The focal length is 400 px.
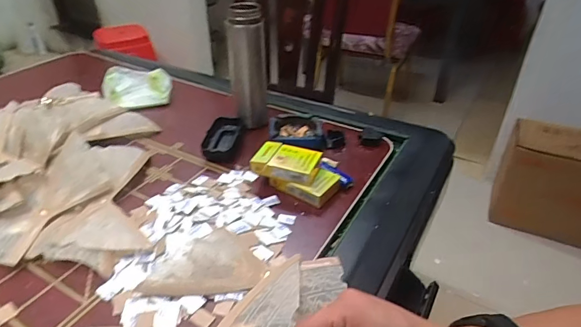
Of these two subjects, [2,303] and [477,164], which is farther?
[477,164]

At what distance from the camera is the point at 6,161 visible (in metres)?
0.55

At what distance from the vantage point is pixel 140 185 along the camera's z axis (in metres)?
0.60

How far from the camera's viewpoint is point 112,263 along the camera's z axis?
46.6 centimetres

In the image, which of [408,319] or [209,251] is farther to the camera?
[209,251]

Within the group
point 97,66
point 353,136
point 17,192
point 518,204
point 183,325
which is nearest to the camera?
point 183,325

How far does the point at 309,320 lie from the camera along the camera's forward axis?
28.8 cm

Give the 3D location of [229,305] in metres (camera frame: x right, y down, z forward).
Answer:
(-0.064, 0.150, 0.424)

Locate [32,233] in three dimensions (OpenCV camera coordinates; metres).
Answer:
(-0.313, 0.085, 0.487)

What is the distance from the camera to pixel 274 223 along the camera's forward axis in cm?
52.6

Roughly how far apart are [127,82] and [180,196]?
1.177 feet

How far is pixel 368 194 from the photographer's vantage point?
58.5cm

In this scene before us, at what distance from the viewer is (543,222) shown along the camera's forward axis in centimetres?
139.2

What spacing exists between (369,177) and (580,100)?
51.91 inches

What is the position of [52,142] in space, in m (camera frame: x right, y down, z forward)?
(-0.358, -0.032, 0.602)

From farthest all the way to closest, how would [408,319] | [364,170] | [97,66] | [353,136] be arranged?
[97,66]
[353,136]
[364,170]
[408,319]

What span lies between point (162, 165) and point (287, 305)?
0.35 metres

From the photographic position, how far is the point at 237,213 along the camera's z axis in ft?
1.73

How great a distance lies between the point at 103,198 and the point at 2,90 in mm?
523

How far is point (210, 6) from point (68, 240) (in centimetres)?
250.2

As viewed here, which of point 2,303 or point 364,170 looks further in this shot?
point 364,170

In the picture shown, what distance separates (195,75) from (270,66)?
1.22 m

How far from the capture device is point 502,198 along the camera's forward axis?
135.8 cm
